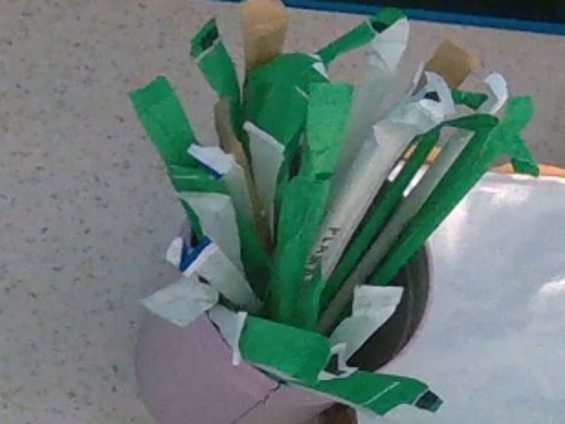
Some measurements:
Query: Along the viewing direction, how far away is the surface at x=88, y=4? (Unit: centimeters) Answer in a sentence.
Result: It's roughly 49.7 centimetres from the lens.
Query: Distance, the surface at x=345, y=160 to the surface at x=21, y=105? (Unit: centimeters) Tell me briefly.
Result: About 27.3 centimetres apart.
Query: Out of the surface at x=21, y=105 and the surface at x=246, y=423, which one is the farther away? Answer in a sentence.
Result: The surface at x=21, y=105, it's more distant.
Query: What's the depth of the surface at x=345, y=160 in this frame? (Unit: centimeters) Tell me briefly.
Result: 25.1 centimetres, roughly.
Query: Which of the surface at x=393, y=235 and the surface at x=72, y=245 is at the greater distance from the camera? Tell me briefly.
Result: Farther: the surface at x=72, y=245
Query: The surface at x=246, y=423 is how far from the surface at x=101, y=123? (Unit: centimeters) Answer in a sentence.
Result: My estimate is 23.2 centimetres.
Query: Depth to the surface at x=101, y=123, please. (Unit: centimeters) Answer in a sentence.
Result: I'd estimate 45.9 centimetres.
